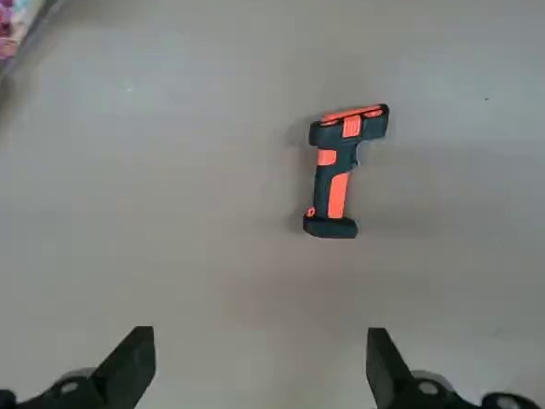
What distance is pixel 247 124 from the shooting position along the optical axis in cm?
50.5

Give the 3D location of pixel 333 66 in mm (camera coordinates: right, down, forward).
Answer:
(83, -186, 490)

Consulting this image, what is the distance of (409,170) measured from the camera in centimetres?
52.5

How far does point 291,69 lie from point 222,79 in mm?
93

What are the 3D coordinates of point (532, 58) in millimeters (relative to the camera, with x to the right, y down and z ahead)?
(360, -203, 493)

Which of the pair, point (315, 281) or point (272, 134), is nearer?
point (272, 134)

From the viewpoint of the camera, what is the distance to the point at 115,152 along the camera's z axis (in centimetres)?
50.9

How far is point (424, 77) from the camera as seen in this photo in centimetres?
49.6

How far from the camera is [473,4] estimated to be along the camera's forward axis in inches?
18.75

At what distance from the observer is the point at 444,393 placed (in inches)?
3.51

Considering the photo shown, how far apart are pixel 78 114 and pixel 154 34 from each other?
14.7 cm

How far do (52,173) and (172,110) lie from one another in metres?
0.19

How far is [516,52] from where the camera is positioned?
1.611 ft

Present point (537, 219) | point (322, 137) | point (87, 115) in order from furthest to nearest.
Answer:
1. point (537, 219)
2. point (87, 115)
3. point (322, 137)

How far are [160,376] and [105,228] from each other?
26.3cm

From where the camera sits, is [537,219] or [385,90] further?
[537,219]

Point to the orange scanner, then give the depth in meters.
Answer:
[342,170], 0.490 meters

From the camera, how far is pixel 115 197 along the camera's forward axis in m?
0.52
